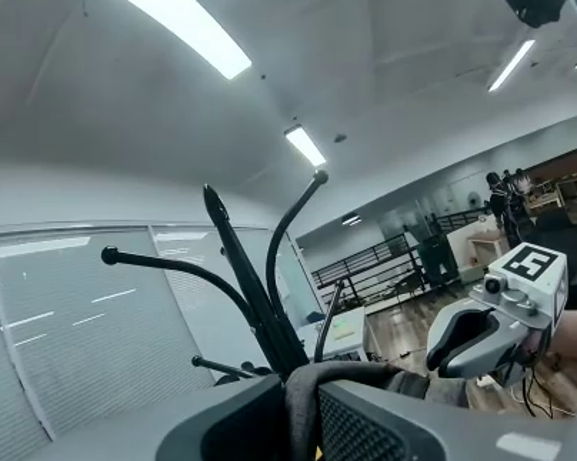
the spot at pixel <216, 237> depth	220 centimeters
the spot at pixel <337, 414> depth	7 centimeters
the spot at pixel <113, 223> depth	126 centimeters
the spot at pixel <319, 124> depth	317 centimeters
